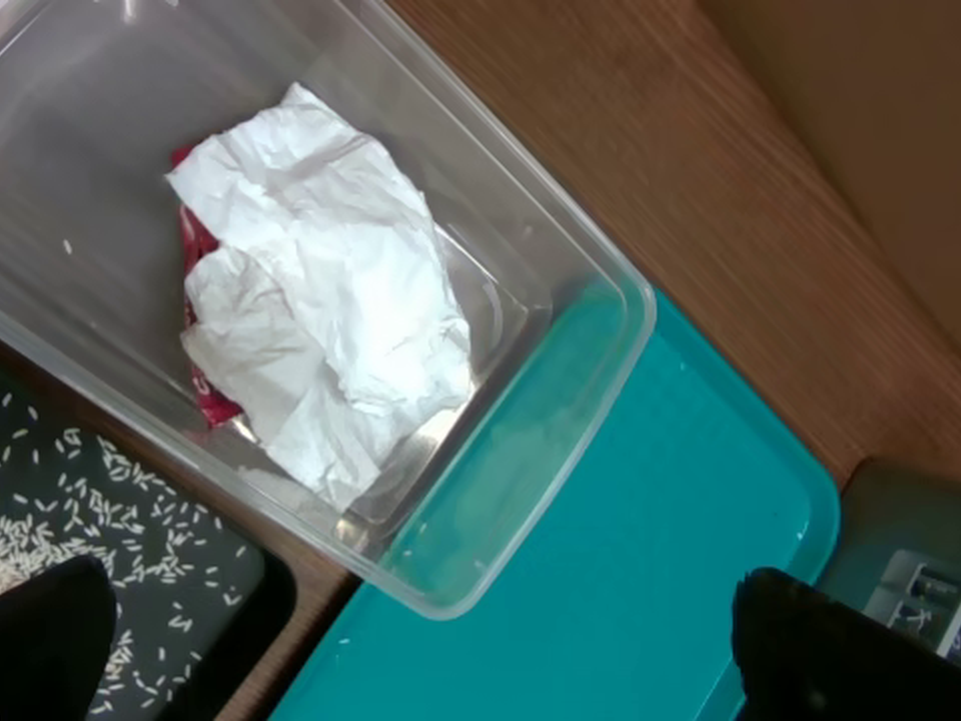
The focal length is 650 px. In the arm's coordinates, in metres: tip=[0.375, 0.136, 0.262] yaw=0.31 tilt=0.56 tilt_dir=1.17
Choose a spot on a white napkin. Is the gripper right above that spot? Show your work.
White napkin: pixel (329, 337)
Spot straight below the gripper: (245, 417)
Gap right in the image ≈ 0.038 m
Gap up in the image ≈ 0.037 m
Image right, in the arm's axes = (cos(yaw), sin(yaw)) = (cos(0.31), sin(0.31)) = (0.952, 0.305)
Image up, in the arm's axes = (-sin(yaw), cos(yaw)) = (-0.305, 0.952)
Move = gap right × image right + gap up × image up = 0.038 × (0.952, 0.305) + 0.037 × (-0.305, 0.952) = (0.025, 0.047) m
Goal = tip + move = (0.375, 0.136) + (0.025, 0.047) = (0.400, 0.183) m
Distance to move = √(0.025² + 0.047²) = 0.053 m
Lined up (within 0.02 m)? 0.053 ≥ 0.02, so no
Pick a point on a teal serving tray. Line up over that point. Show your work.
Teal serving tray: pixel (697, 497)
Spot straight below the gripper: (245, 417)
Gap right in the image ≈ 0.315 m
Gap up in the image ≈ -0.073 m
Image right, in the arm's axes = (cos(yaw), sin(yaw)) = (cos(0.31), sin(0.31)) = (0.952, 0.305)
Image up, in the arm's axes = (-sin(yaw), cos(yaw)) = (-0.305, 0.952)
Move = gap right × image right + gap up × image up = 0.315 × (0.952, 0.305) + (-0.073) × (-0.305, 0.952) = (0.322, 0.027) m
Goal = tip + move = (0.375, 0.136) + (0.322, 0.027) = (0.697, 0.163) m
Distance to move = √(0.322² + 0.027²) = 0.323 m
Already lined up (within 0.02 m)? 0.323 ≥ 0.02, so no
